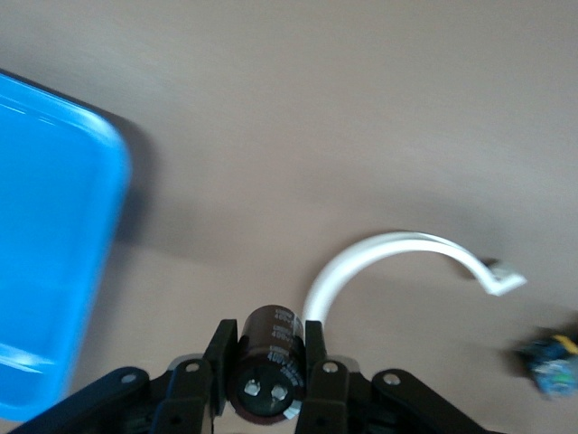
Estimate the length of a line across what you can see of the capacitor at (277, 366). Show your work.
True size ≈ 2.5 cm
Opposite edges: (238, 355), (304, 375)
Size in the image = √((304 - 238)² + (375 - 355)²) = 69 px
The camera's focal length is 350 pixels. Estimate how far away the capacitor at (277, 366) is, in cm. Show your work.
Depth = focal length × true size / size in the image = 350 × 2.5 / 69 = 12.7 cm
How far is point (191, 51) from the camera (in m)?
0.249
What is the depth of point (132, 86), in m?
0.253
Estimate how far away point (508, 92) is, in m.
0.255
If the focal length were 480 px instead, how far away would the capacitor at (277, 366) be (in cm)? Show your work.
Depth = focal length × true size / size in the image = 480 × 2.5 / 69 = 17.4 cm
